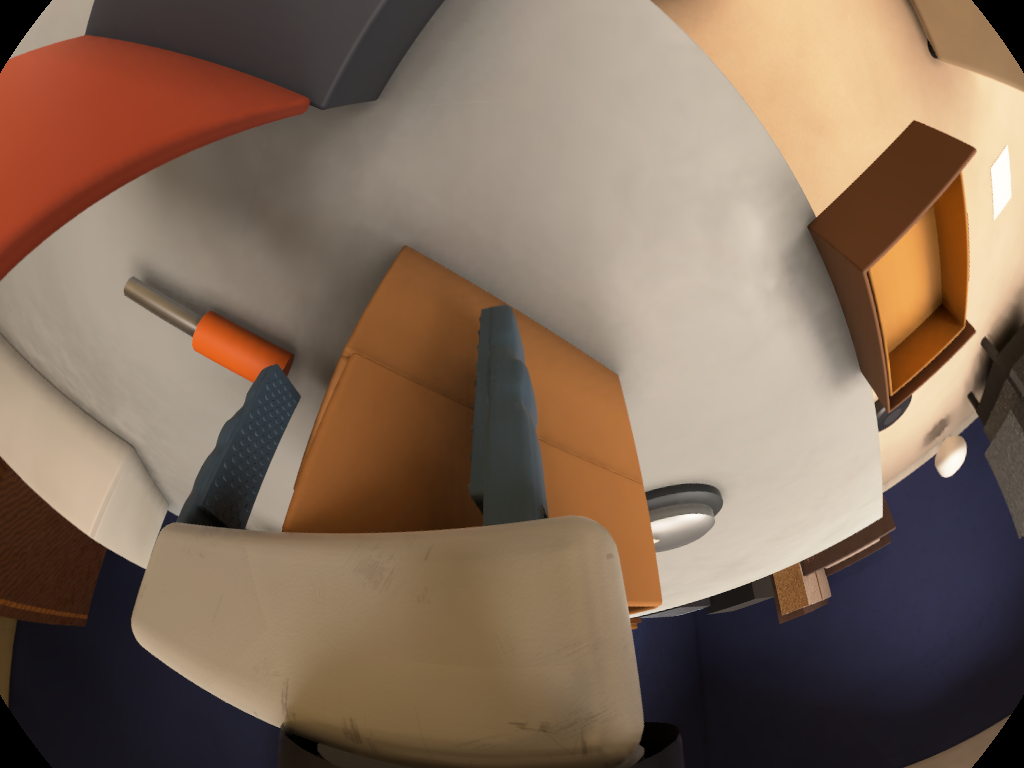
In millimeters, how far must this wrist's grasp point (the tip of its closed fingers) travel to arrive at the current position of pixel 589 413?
71

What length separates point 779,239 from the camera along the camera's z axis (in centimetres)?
14.7

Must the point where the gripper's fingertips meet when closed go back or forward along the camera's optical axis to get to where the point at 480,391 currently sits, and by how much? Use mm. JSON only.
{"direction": "back", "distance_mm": 40}

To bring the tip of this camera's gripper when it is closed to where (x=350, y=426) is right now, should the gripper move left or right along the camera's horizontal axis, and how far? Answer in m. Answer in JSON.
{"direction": "left", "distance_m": 0.035}

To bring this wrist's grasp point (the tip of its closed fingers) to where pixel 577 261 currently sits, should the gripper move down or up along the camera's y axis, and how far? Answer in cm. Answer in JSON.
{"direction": "up", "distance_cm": 4.1}

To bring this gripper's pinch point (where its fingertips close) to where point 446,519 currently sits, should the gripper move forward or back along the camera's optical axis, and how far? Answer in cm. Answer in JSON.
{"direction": "back", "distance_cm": 4.1}

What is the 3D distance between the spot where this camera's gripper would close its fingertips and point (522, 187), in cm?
6.9

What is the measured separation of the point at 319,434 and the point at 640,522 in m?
0.133

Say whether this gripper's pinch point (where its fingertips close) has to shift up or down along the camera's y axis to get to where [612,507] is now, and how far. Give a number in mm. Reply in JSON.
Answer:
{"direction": "down", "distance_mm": 71}

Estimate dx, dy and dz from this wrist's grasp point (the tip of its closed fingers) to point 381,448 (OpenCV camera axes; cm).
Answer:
(-2.7, 3.7, -4.1)

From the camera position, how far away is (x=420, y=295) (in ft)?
0.482

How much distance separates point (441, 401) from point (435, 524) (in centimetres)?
4.2

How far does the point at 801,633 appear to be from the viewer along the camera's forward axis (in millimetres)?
2420

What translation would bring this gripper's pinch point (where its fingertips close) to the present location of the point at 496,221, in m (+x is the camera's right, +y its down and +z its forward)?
(0.002, -0.056, 0.020)

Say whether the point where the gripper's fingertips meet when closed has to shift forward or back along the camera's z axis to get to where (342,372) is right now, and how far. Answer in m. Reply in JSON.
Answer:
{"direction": "back", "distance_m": 0.033}

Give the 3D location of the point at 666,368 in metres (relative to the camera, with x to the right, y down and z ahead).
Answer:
(0.100, -0.010, 0.220)

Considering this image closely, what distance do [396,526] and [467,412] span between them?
1.94 inches

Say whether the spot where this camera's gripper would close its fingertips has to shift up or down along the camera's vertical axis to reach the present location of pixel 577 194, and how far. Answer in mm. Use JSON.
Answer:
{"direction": "up", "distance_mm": 65}

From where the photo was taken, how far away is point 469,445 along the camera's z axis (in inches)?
4.52

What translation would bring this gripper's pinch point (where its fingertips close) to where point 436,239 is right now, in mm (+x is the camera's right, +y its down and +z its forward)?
(-27, -50, 27)
